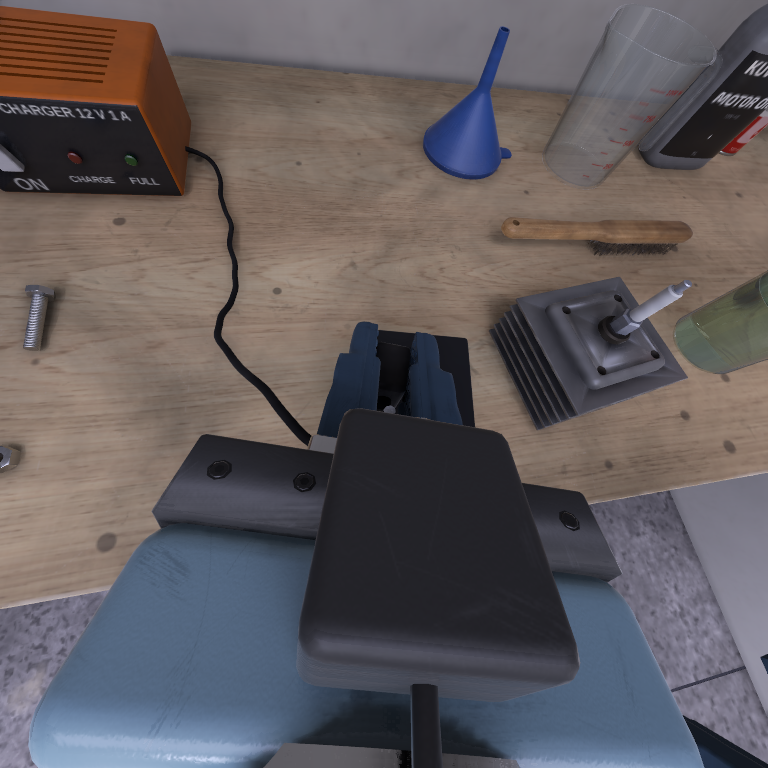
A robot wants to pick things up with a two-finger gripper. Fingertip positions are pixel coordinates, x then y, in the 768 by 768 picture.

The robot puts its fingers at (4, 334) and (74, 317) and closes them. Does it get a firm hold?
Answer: Yes

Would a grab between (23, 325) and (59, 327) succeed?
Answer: Yes

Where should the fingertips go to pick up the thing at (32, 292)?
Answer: [[19, 320], [60, 321]]

